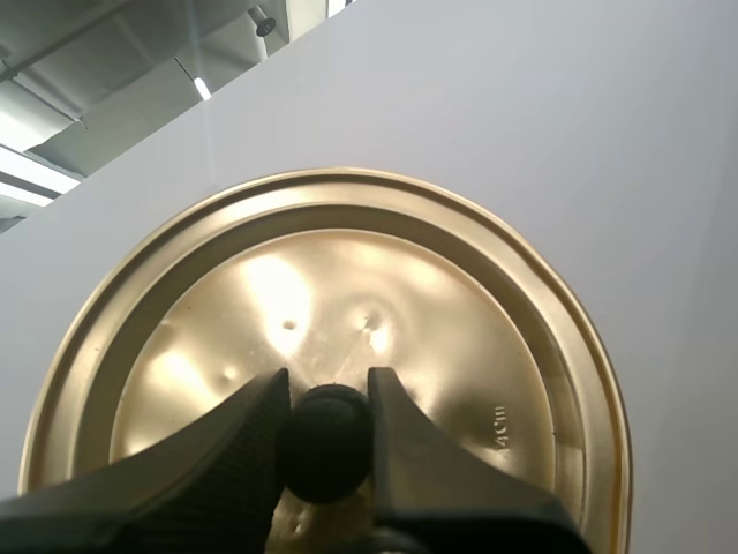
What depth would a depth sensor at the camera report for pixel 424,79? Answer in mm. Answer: approx. 418mm
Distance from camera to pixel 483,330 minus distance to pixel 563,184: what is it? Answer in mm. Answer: approx. -285mm
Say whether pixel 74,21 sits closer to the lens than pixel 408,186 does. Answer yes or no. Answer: no
